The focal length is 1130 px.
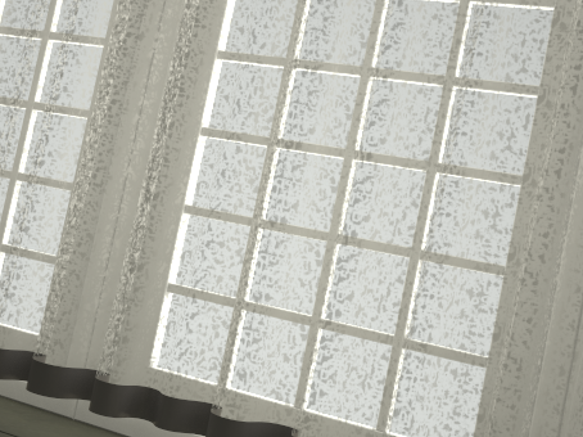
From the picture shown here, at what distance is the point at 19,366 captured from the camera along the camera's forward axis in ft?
7.12

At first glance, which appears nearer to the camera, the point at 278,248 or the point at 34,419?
the point at 278,248

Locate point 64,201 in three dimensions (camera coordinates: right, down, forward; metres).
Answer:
(-0.44, -0.03, 2.18)

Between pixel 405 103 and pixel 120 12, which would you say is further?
pixel 120 12

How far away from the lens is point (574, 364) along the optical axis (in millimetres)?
1748

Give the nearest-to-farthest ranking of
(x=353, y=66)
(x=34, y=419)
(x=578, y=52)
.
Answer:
(x=578, y=52)
(x=353, y=66)
(x=34, y=419)

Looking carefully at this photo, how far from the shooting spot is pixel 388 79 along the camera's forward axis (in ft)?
6.03

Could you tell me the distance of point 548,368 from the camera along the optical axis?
5.77ft

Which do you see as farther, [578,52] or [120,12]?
[120,12]

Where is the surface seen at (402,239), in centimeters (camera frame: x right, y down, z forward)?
(18, 3, 189)

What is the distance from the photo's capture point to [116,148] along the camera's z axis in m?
2.07

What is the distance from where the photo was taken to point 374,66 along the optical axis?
1.95 m

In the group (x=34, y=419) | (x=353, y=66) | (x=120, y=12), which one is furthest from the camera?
(x=34, y=419)

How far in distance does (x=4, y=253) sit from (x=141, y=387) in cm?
42

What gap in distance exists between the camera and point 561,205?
1.70m

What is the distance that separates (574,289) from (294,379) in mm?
491

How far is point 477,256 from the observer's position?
182 cm

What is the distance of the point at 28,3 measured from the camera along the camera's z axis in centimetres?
231

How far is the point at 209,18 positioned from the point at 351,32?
258 mm

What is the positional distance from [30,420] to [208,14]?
92 centimetres

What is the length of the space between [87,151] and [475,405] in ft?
2.73

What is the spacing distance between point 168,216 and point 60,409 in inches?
26.2

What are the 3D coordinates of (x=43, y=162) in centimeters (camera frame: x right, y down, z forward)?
(-47, -11, 213)
